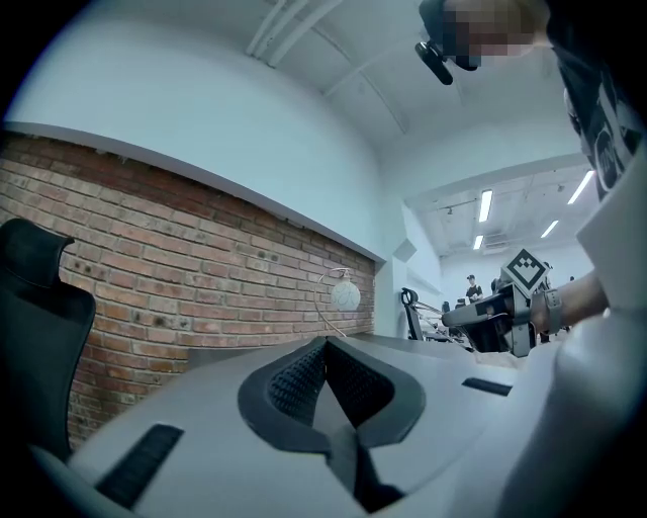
Question: Checking: how far is the spot at pixel <324, 350> from my camera right now?
Answer: 0.10 m

Question: So how far away from us is the spot at pixel <310, 171> in this picture?
Answer: 0.88 m

Question: Tell me the distance between the spot at pixel <296, 135> and the spot at pixel <333, 156>.
Answer: 0.36 m

Question: Depth check: is the spot at pixel <409, 178> in front of the spot at pixel <429, 219> from the camera's point of view?
Answer: yep

Question: Let me know how far beyond the spot at pixel <296, 135> the spot at pixel <422, 278> sits along the viewing direction.
Answer: 1.78 m

Question: Report the point-to-point distance between the spot at pixel <310, 171> and the spot at pixel <422, 278>.
Answer: 2.78 m

Question: How far into the scene is the spot at pixel <333, 156>, counting from the camera?
Answer: 1.09 m

Question: Measure the straight-line distance from the spot at pixel <324, 350> to the spot at pixel <429, 219>.
Answer: 4.35 m

